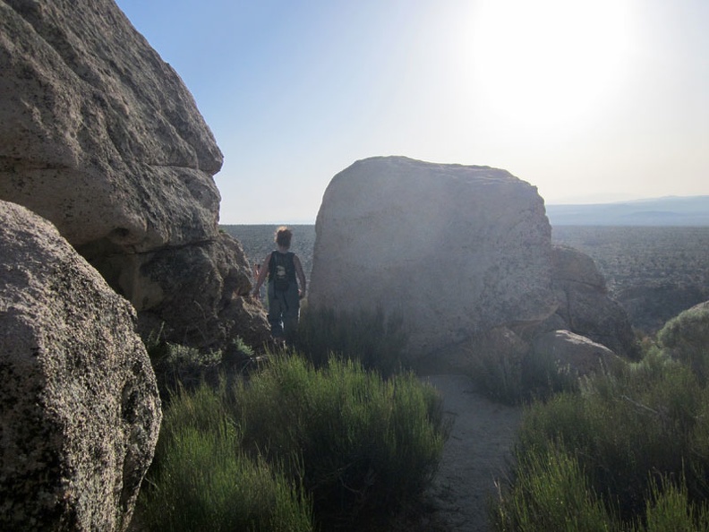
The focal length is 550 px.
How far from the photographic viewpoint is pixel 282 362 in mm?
4426

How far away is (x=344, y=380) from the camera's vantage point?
4035 mm

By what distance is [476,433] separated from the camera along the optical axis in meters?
5.05

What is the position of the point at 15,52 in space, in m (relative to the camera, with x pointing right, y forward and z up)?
(-2.27, 3.69, 1.43)

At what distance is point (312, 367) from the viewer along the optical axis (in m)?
4.31

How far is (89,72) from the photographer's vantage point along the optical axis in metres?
4.62

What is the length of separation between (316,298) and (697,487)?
18.8 feet

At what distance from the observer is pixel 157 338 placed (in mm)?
4762

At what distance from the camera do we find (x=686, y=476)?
3.15 meters

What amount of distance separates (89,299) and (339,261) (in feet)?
19.3

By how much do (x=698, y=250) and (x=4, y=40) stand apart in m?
39.6

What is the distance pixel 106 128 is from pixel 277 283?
9.69 ft

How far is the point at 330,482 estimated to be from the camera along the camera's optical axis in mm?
3381

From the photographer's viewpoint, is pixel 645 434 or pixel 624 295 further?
pixel 624 295

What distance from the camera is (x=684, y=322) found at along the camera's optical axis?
855cm

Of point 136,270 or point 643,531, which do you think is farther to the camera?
point 136,270

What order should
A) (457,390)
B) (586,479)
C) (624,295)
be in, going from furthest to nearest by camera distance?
(624,295) > (457,390) > (586,479)

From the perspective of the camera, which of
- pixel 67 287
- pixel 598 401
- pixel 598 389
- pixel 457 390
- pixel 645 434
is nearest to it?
pixel 67 287

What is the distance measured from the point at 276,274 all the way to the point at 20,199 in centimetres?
349

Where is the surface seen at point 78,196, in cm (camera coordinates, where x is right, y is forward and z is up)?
(-200, 399, 50)

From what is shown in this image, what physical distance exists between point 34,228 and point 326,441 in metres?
2.18

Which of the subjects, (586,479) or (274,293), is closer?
(586,479)

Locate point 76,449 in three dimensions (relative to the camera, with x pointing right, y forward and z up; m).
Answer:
(-0.96, 1.90, -0.63)
